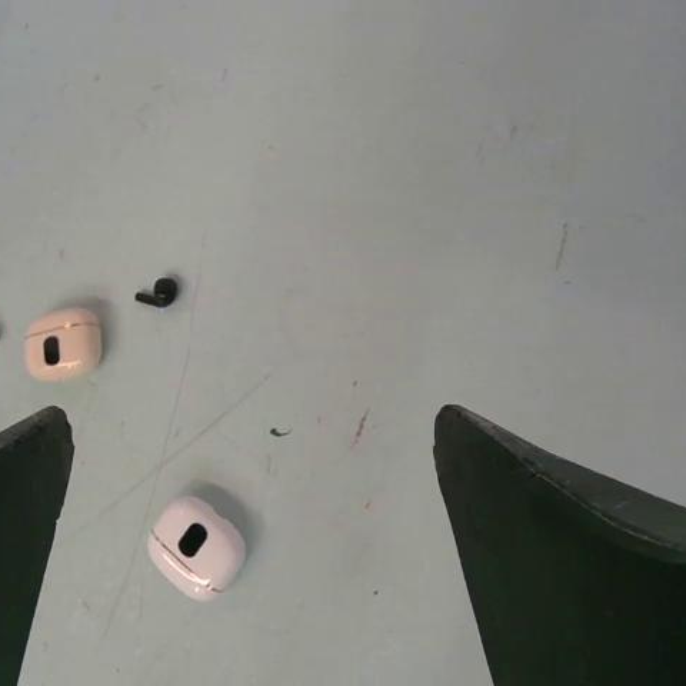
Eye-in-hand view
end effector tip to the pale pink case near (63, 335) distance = 26.8 centimetres.
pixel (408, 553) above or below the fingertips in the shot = Below.
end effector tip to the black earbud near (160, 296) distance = 24.8 centimetres.
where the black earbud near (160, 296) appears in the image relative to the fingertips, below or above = Above.
